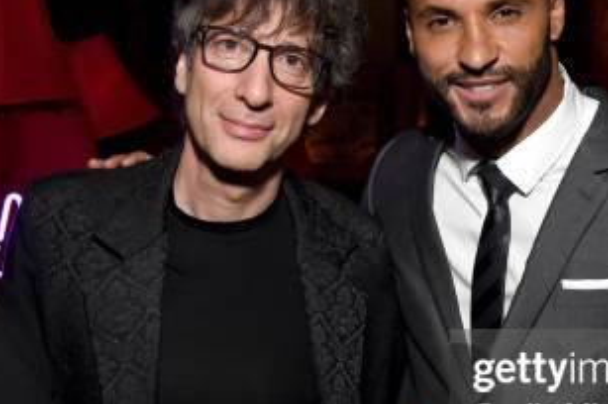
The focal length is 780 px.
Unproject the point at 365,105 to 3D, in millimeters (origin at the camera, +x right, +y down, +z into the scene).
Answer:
(465, -717, 5902)

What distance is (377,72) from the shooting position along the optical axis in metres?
5.82

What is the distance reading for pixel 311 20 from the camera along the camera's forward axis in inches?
76.3

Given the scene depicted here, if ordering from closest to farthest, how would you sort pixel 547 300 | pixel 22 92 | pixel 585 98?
1. pixel 547 300
2. pixel 585 98
3. pixel 22 92

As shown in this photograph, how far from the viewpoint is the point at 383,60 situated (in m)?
5.78

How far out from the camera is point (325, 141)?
6.09 m

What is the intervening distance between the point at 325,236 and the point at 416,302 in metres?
0.28

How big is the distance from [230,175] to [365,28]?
0.62 metres

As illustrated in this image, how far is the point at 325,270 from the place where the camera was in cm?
187

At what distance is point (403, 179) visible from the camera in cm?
208

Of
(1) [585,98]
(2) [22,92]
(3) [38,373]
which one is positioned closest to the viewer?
(3) [38,373]

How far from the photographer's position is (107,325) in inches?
69.6

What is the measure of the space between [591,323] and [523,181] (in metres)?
0.36

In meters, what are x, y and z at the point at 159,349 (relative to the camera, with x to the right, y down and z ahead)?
(-0.33, 0.34, 1.78)

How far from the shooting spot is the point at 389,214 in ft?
6.77

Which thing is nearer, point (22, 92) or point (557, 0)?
point (557, 0)

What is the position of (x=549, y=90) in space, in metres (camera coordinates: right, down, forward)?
(0.58, -0.26, 1.85)

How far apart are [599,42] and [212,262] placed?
9.18 m

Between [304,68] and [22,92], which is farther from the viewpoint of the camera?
[22,92]

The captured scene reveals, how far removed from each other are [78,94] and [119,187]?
6.11ft

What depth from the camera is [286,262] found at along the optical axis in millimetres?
1910

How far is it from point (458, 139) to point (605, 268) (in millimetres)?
518

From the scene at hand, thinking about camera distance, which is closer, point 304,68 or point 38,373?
point 38,373
